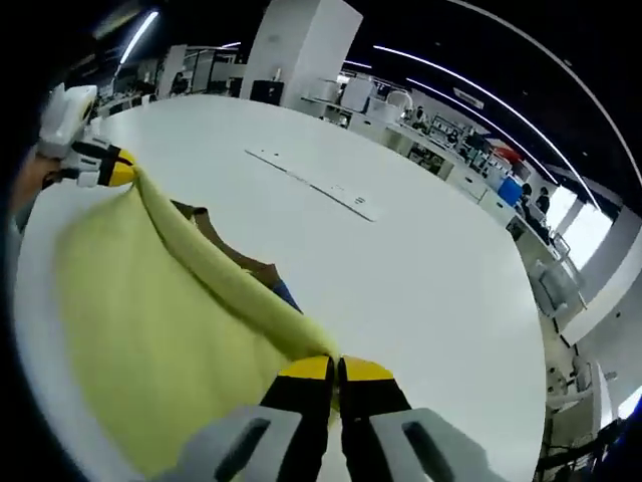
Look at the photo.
State how much farther from the camera the spot at pixel column 398, row 84 is than the spot at pixel column 262, row 351. Round it.
Answer:
Approx. 442 cm.
What depth does the camera see the spot at pixel column 210, row 126 at? Round it.
Answer:
Approx. 45 cm.
How far is the spot at pixel column 265, row 251 from me, looking through this camera? Round it.
Answer:
Approx. 20 cm.
Please give distance of the spot at pixel column 262, row 351 from the spot at pixel column 300, row 134. Round it.
Answer:
Approx. 61 cm.
what's the real distance the spot at pixel column 239, row 302 to the spot at pixel column 210, row 126
Round it.
Answer:
Approx. 59 cm.
What's the depth to the spot at pixel column 422, row 177? Round it.
Answer:
Approx. 62 cm.
What is the distance between the spot at pixel column 398, row 84 and the spot at pixel column 265, row 251, measured point to point? Round it.
Answer:
Approx. 708 cm.
How far off is the spot at pixel column 239, row 302 from whoever took this picture? Round it.
Answer:
Approx. 14 cm.
